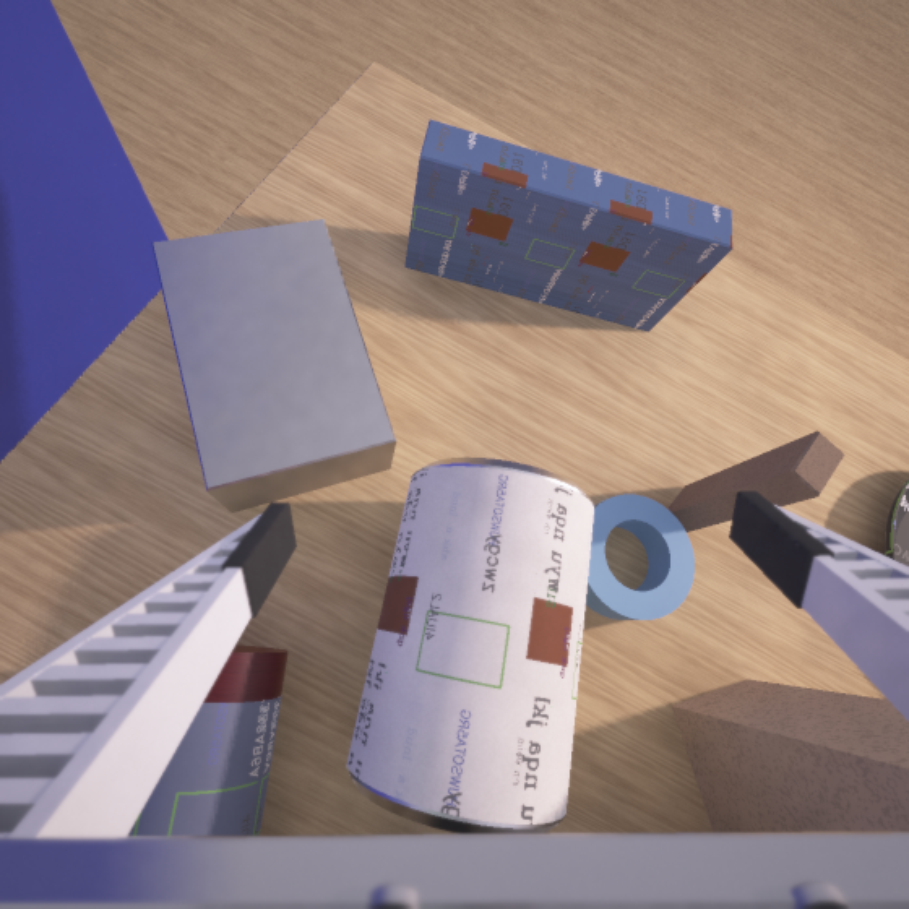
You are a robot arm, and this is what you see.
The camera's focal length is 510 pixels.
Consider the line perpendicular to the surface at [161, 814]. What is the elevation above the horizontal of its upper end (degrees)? 83
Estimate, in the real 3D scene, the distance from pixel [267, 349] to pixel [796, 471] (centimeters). 20
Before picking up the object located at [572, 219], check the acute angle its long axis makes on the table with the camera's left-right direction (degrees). 10
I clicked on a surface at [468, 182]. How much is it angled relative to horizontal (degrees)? 90
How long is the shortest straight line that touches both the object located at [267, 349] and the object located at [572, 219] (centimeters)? 4
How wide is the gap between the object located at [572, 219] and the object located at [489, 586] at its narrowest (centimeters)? 12
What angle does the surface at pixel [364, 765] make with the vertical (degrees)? 27
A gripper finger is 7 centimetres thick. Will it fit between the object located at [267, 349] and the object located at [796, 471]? yes
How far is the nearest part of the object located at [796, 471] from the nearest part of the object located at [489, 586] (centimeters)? 6
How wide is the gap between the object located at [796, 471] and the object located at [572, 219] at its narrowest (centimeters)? 9
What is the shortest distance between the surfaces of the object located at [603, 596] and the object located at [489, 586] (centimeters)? 1
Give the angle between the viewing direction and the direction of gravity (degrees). 21
